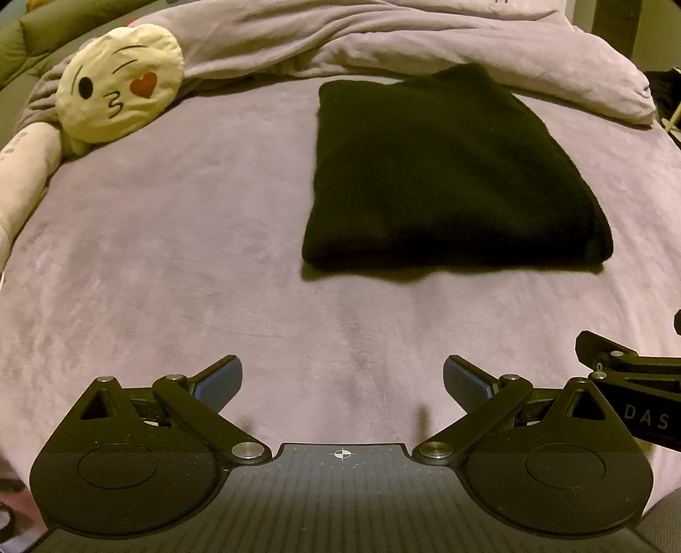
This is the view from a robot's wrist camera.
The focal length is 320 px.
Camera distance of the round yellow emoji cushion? 419 millimeters.
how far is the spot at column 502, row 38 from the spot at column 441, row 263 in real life 578 millimeters.
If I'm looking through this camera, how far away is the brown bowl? Not found.
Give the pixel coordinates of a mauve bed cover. column 170, row 238
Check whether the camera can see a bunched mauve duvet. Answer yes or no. Yes.
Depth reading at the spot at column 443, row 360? 203 millimeters.
